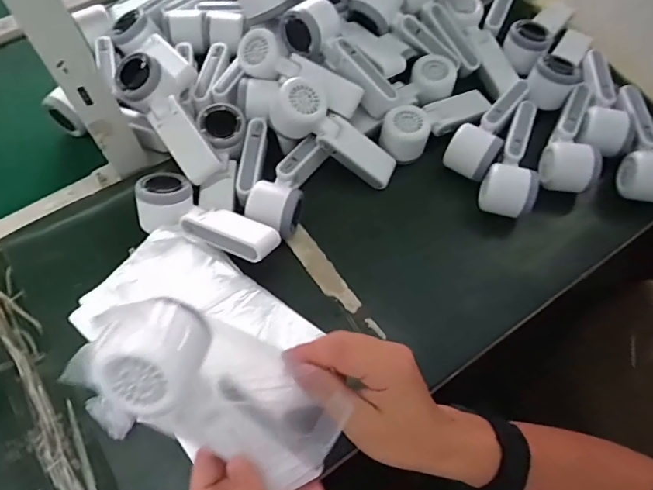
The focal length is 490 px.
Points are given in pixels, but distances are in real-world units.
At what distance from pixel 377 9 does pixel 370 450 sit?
0.530m

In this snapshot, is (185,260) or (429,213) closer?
(185,260)

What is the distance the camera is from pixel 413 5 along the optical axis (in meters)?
0.651

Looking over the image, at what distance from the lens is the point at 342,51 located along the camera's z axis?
58.2 centimetres

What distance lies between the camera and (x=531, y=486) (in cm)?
38.3

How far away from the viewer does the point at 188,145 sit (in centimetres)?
54.2

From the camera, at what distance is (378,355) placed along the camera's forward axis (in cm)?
33.5

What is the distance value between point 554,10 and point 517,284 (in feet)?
1.526

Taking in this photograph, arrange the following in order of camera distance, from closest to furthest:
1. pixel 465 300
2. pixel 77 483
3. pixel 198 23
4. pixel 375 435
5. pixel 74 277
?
pixel 375 435 < pixel 77 483 < pixel 74 277 < pixel 465 300 < pixel 198 23

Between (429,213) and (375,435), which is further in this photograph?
(429,213)

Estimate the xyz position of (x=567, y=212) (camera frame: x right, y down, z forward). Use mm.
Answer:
(306, -41, 614)

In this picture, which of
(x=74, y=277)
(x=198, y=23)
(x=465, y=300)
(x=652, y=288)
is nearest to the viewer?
(x=74, y=277)

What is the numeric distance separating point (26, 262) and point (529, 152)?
0.589m

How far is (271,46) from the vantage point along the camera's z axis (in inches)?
23.25

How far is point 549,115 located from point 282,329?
435mm

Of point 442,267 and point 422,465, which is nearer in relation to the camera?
point 422,465

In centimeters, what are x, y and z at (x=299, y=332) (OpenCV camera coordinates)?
(-2.6, 8.7, 47.8)

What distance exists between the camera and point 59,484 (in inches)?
17.80

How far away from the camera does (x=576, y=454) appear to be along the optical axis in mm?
388

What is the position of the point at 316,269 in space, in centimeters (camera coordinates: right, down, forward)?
(-1.2, 2.8, 55.5)

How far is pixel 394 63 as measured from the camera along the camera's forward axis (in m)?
0.610

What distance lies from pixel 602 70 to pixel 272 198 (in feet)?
1.508

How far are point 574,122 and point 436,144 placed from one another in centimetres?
17.9
